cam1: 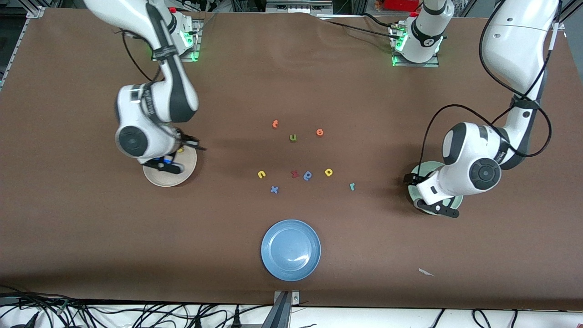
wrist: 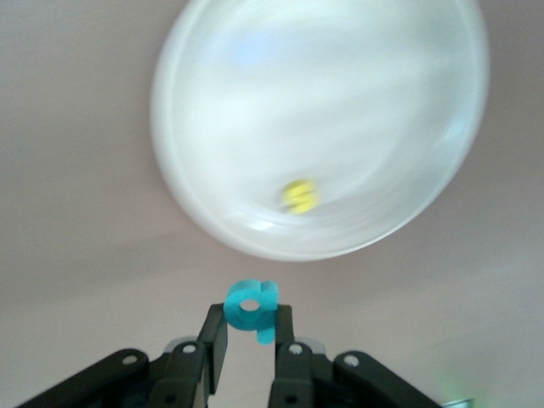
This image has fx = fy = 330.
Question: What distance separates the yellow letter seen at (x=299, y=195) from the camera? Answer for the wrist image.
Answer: 24.1 cm.

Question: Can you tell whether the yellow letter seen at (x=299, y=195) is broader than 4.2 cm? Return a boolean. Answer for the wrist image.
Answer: False

